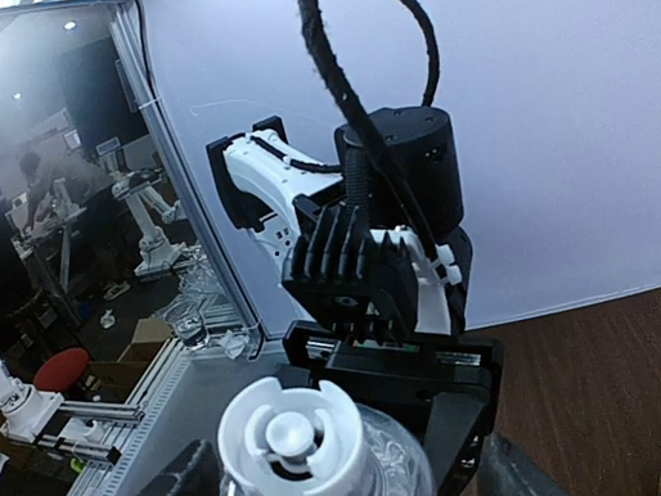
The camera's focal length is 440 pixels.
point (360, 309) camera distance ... 0.137 metres
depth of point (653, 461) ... 0.382 metres
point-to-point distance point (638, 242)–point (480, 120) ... 0.372 metres
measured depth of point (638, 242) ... 0.641 metres
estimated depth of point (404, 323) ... 0.143 metres
